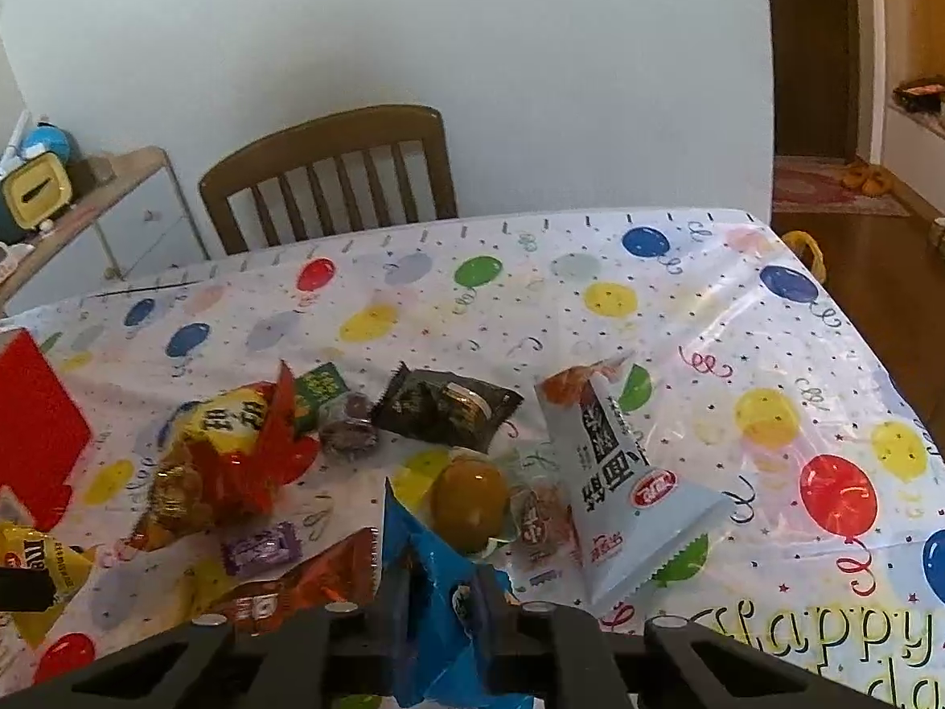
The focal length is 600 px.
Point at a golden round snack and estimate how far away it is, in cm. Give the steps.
Location: (468, 495)
Opposite edges: (431, 501), (506, 510)
Apparent size = √((506 - 431)² + (510 - 501)²) = 76 px
Actual size ≈ 3.6 cm
Depth = focal length · actual size / apparent size = 600 · 3.6 / 76 = 28.4 cm
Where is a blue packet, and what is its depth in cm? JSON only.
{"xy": [437, 669], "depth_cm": 12.4}
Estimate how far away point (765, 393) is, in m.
0.314
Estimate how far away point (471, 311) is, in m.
0.433
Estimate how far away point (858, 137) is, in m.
2.091
